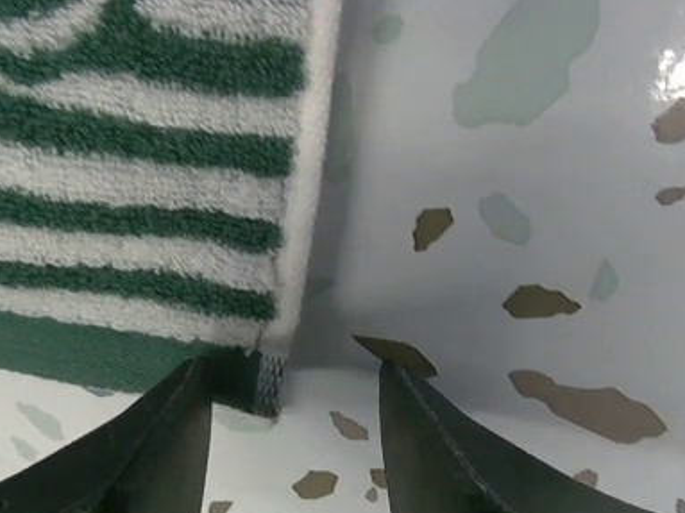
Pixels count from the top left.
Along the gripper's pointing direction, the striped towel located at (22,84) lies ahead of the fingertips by three centimetres.
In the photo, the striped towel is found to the left of the gripper.
